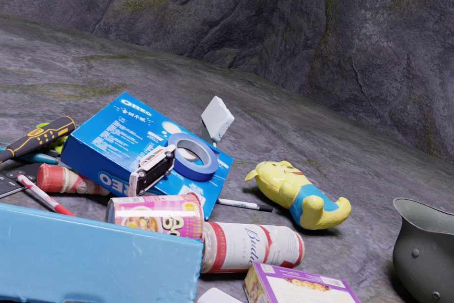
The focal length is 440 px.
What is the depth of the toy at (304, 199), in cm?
88.0
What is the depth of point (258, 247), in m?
0.58
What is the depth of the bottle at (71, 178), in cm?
66.8
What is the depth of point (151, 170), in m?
0.60
